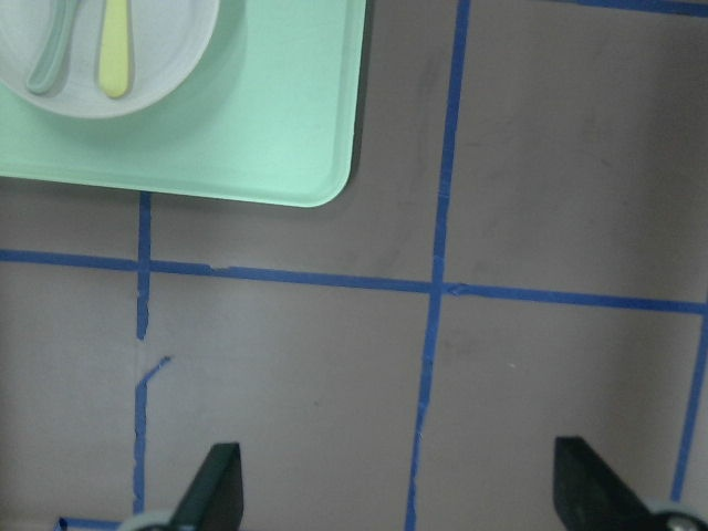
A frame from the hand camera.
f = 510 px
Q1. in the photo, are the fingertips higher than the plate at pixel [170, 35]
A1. no

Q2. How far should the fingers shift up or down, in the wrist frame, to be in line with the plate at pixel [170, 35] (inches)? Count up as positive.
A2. 8.3

